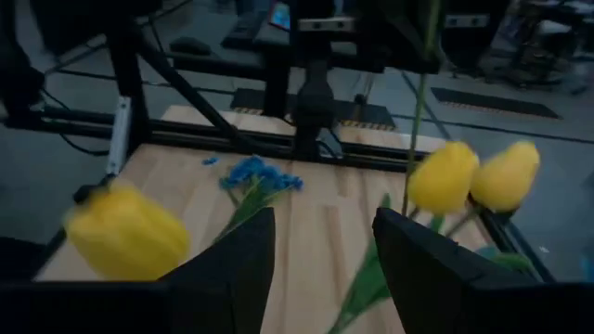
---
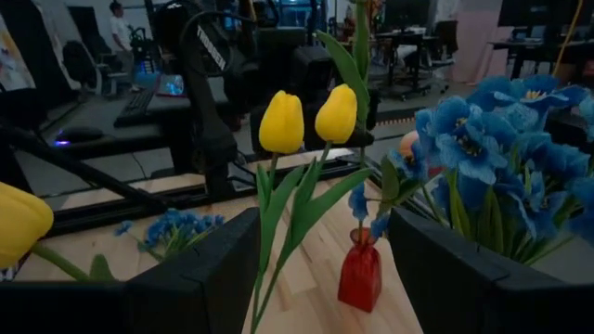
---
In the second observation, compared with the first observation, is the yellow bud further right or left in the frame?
left

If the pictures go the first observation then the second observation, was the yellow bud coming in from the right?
yes

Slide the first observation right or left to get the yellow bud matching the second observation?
left

